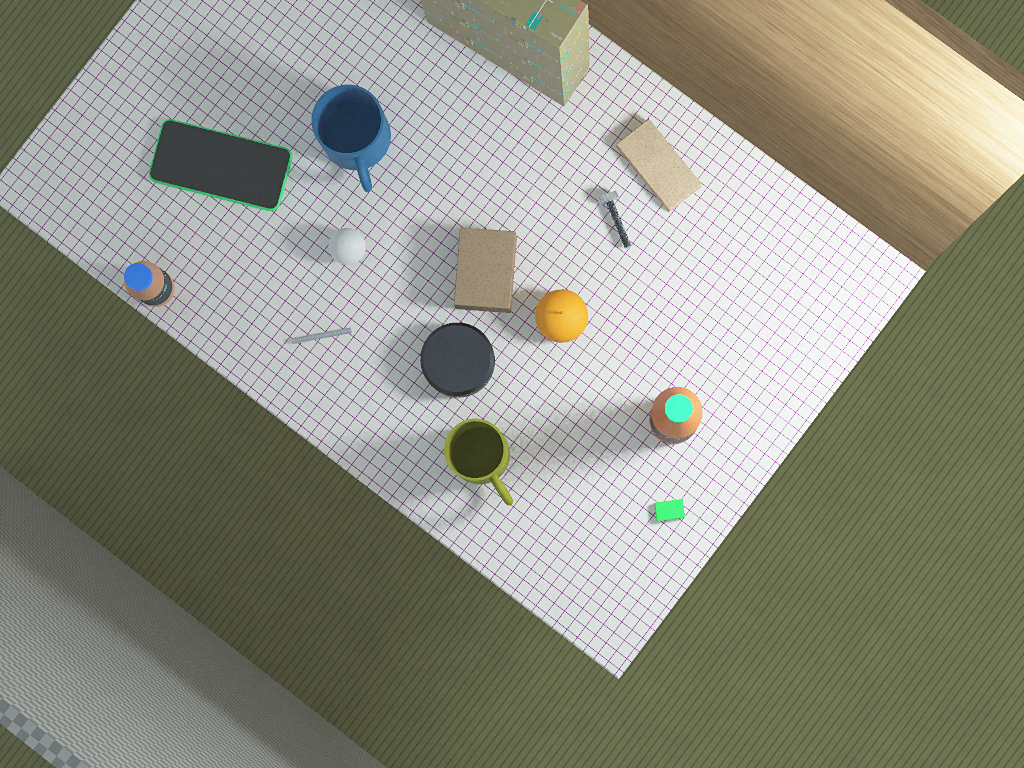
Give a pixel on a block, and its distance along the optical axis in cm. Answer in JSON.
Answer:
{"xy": [669, 510], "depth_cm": 255.0}

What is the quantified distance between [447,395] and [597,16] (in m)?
0.658

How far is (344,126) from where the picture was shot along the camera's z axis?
261.2 centimetres

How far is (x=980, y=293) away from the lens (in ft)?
11.321

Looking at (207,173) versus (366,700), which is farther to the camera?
(366,700)

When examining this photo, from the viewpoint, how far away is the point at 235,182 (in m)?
2.607

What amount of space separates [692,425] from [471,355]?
28.2cm

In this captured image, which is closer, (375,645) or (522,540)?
(522,540)

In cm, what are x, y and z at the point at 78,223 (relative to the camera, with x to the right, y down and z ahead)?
(-51.0, -18.9, 261.9)

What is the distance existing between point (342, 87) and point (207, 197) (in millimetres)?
221

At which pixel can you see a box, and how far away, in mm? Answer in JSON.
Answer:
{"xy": [485, 270], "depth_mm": 2551}

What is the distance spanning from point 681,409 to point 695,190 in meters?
0.316

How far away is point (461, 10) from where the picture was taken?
7.999ft

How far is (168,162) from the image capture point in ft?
8.570

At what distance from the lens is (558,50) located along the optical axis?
233.2 cm

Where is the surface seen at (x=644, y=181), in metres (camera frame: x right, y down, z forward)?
(0.154, -0.236, 2.590)

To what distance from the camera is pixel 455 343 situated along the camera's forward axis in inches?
100.50

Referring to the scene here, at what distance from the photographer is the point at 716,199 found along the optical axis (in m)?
2.590
